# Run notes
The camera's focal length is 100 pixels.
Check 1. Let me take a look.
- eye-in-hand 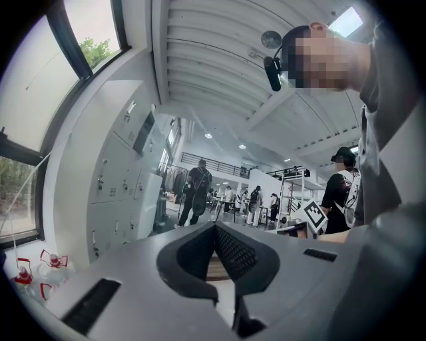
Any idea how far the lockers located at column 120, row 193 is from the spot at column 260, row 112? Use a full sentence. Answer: A string stretched from the lockers located at column 120, row 193 to the spot at column 260, row 112 would measure 7.7 ft.
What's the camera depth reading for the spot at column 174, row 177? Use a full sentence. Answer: The camera sees the spot at column 174, row 177 at a depth of 9.7 ft.
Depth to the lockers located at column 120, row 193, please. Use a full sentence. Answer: Relative to the camera, the lockers located at column 120, row 193 sits at a depth of 2.2 ft.
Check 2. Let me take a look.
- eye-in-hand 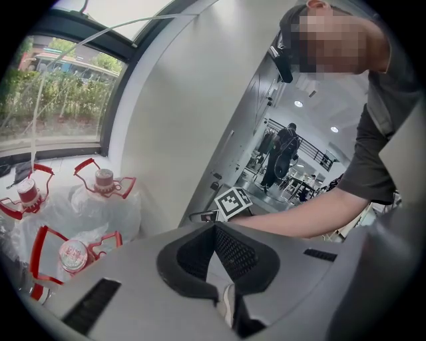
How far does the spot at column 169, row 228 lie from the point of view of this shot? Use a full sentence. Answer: In this image, the depth of the spot at column 169, row 228 is roughly 1.0 ft.
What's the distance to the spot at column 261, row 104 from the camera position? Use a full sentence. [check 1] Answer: The spot at column 261, row 104 lies at roughly 5.1 ft from the camera.
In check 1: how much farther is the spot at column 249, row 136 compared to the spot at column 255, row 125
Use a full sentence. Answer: Depth-wise, the spot at column 249, row 136 exceeds the spot at column 255, row 125 by 1.1 ft.
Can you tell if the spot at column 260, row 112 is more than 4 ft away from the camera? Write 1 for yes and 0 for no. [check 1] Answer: 1
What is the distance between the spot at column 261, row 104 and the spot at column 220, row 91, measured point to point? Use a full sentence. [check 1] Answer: A straight line from the spot at column 261, row 104 to the spot at column 220, row 91 would be 2.6 ft long.
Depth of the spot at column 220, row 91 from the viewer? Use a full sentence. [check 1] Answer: The spot at column 220, row 91 lies at roughly 4.9 ft from the camera.
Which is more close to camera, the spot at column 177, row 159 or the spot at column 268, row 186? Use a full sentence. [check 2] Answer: Between the spot at column 177, row 159 and the spot at column 268, row 186, the lens is nearest to the spot at column 177, row 159.
